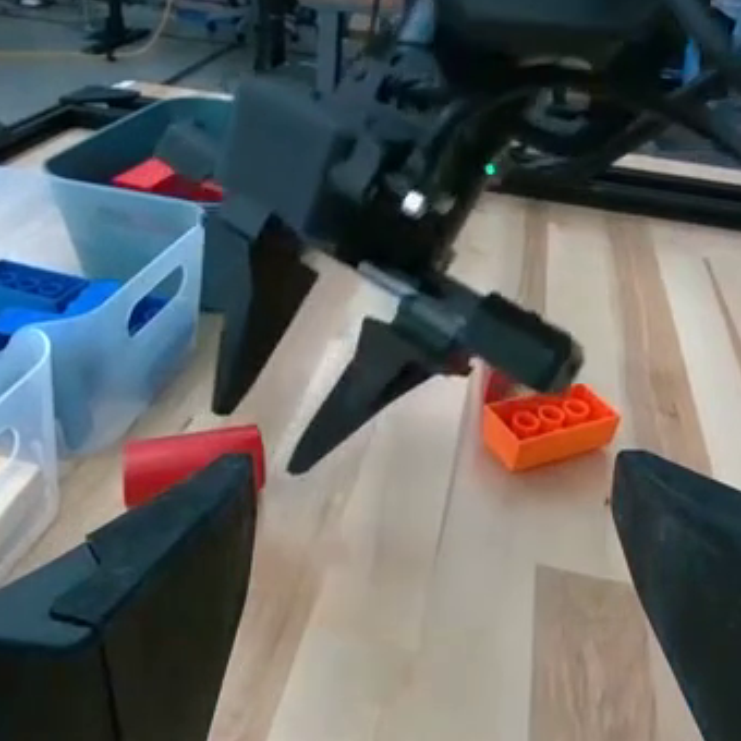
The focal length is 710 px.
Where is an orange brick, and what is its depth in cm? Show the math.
Location: (550, 421)
Opposite edges: (485, 441), (615, 412)
Apparent span = sqrt((615 - 485)^2 + (441 - 412)^2) = 133 px
Actual span ≈ 7.2 cm
Depth = focal length * actual span / apparent span = 710 * 7.2 / 133 = 38.4 cm
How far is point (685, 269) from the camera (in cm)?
58.0
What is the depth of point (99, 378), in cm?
32.3
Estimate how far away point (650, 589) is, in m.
0.095
